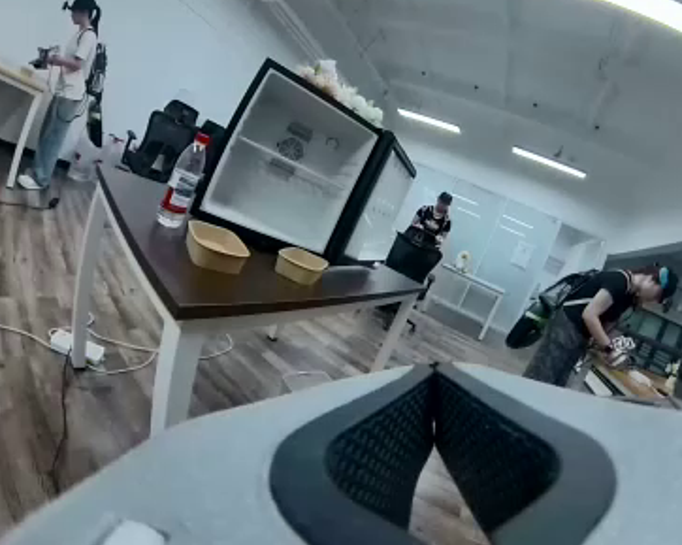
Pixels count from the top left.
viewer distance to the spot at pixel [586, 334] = 1.27 m
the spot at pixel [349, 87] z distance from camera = 0.82 m
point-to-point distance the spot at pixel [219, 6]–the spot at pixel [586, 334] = 4.71 m
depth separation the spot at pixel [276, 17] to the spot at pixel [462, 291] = 1.58 m
